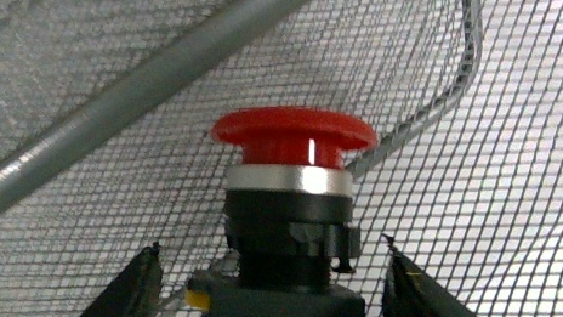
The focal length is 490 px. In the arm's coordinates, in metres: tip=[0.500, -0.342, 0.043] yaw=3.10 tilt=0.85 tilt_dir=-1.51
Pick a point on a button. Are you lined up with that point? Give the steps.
Button: pixel (294, 134)
Going straight down, the gripper lands at: (264, 249)
Error right in the picture ~ 0.005 m
Error up in the picture ~ 0.018 m
Picture right, in the arm's axes = (cos(yaw), sin(yaw)) = (cos(3.10), sin(3.10)) = (-0.999, 0.042)
Picture up, in the arm's axes = (-sin(yaw), cos(yaw)) = (-0.042, -0.999)
Move = error right * picture right + error up * picture up = 0.005 * (-0.999, 0.042) + 0.018 * (-0.042, -0.999) = (-0.006, -0.018) m
New position = tip + move = (0.500, -0.342) + (-0.006, -0.018) = (0.494, -0.360) m
Length of the move = sqrt((-0.006)**2 + (-0.018)**2) = 0.019 m
Lined up (within 0.02 m)? 0.019 < 0.02, so yes
